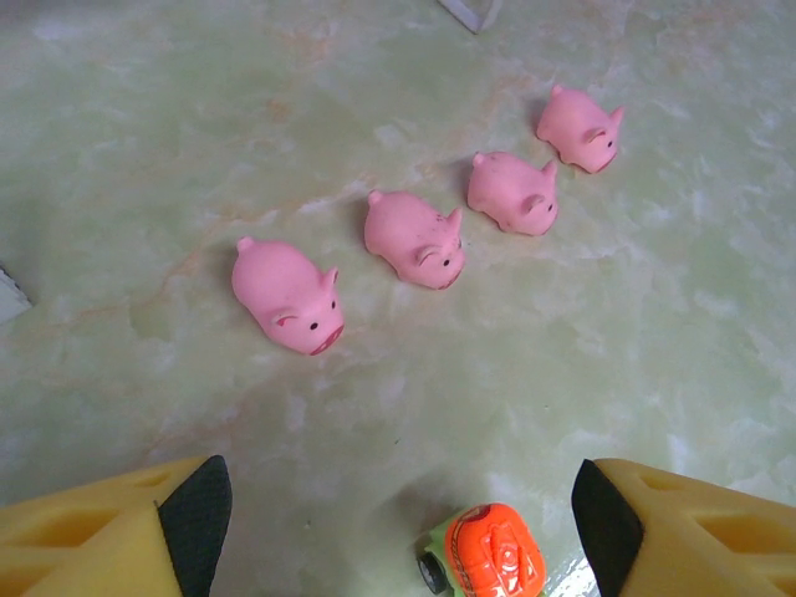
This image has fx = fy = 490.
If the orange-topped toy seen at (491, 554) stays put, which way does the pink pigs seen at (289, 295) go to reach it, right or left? right
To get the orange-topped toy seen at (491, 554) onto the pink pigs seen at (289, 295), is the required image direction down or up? up
